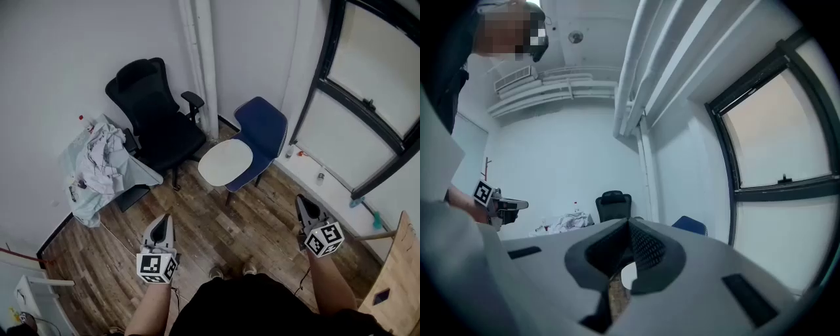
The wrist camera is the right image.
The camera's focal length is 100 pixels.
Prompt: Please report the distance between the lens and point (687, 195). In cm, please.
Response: 84 centimetres

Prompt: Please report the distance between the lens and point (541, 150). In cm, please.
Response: 131 centimetres

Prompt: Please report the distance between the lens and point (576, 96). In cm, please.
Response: 135 centimetres

